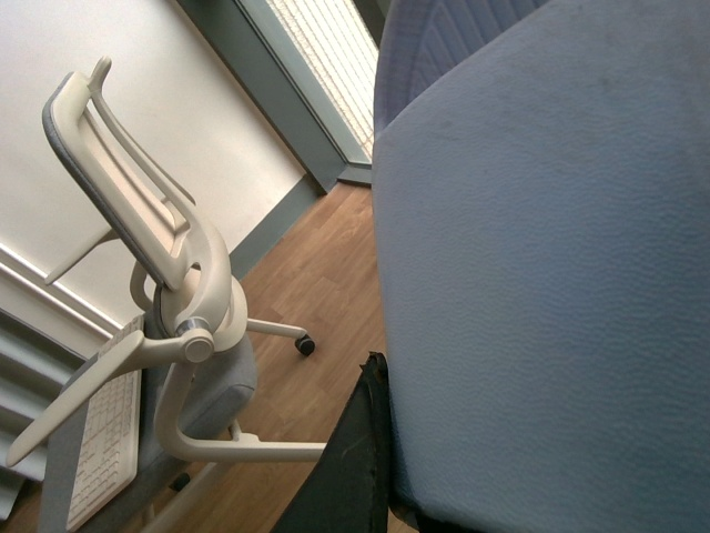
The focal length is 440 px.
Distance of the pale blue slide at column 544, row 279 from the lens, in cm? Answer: 6.0 cm
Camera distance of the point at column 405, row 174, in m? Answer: 0.080 m
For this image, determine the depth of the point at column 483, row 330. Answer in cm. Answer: 6.6 cm
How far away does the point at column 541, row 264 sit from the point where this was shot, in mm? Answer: 61 mm
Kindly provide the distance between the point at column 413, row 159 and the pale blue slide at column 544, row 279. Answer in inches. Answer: 1.3 in
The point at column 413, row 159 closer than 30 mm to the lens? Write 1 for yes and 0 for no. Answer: 0
